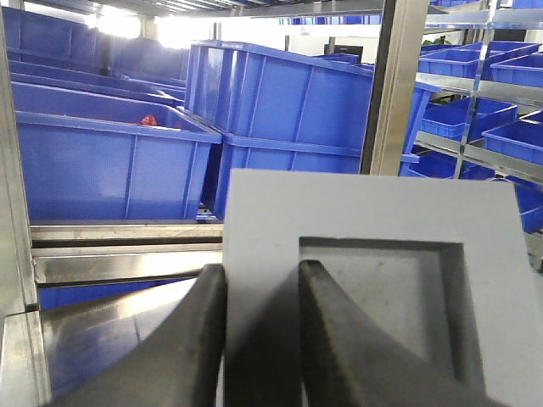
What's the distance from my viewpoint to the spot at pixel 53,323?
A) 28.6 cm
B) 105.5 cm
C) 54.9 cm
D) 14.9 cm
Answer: C
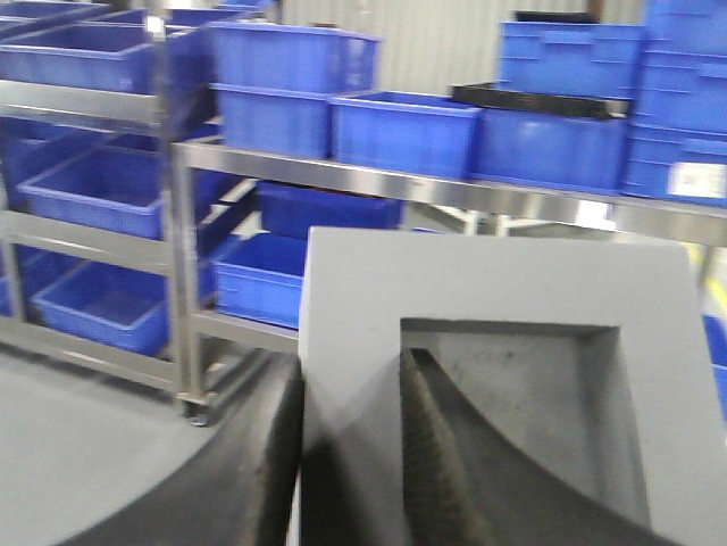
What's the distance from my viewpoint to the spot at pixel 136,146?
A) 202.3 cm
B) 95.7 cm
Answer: A
